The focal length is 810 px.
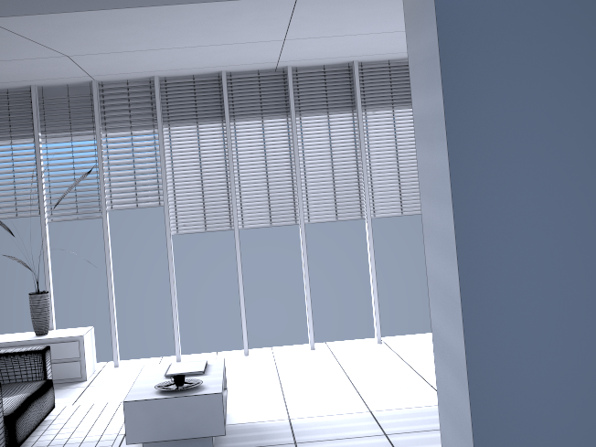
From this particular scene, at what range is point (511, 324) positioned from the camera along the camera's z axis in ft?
8.19

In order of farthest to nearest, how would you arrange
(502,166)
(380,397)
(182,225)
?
1. (182,225)
2. (380,397)
3. (502,166)

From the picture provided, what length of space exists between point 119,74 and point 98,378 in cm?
310

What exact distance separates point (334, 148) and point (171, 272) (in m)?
2.21

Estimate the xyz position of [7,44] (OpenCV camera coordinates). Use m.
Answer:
(-2.35, -1.45, 6.38)

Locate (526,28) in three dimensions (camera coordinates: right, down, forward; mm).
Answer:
(703, -599, 2478)

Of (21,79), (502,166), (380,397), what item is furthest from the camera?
(21,79)

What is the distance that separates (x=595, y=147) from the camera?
250cm

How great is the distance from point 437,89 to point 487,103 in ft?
1.28

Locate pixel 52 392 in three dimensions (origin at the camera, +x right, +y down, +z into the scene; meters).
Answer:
(-1.98, 1.36, 6.51)

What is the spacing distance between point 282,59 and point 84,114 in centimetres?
232

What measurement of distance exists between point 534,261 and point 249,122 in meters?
6.45

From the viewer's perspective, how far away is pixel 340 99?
8766mm

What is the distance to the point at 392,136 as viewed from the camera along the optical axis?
8.84 m

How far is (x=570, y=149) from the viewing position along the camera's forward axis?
2497mm

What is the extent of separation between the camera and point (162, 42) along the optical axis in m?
6.84

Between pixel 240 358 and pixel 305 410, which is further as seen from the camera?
pixel 240 358

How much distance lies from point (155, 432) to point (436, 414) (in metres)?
1.99

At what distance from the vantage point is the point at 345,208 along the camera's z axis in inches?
346

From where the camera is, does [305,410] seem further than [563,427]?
Yes

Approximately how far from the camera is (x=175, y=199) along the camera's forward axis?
8.66 meters

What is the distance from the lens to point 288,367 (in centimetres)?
785
